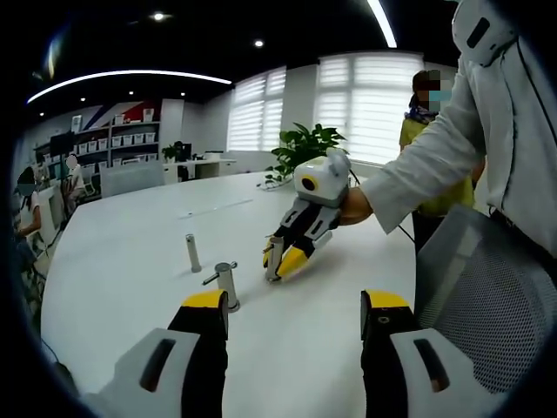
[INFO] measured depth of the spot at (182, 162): 107.8 inches
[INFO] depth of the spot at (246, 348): 5.8 inches
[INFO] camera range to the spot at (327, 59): 85.7 inches
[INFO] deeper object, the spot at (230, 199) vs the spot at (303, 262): the spot at (230, 199)
